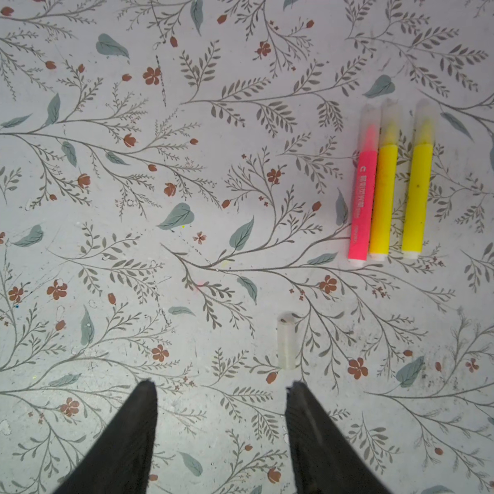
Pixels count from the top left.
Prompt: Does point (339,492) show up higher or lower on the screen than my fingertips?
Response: Point (339,492) is lower in the photo.

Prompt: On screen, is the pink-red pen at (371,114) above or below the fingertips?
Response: In the image, the pink-red pen at (371,114) is above the fingertips.

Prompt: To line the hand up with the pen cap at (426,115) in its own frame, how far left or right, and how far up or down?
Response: You'd move 0.19 m to the right and 0.07 m up.

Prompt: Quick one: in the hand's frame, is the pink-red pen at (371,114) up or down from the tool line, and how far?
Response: Jog 0.07 m up.

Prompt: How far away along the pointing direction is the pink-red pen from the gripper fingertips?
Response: The pink-red pen is 0.22 m ahead.

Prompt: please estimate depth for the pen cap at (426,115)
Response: Approximately 0.26 m.

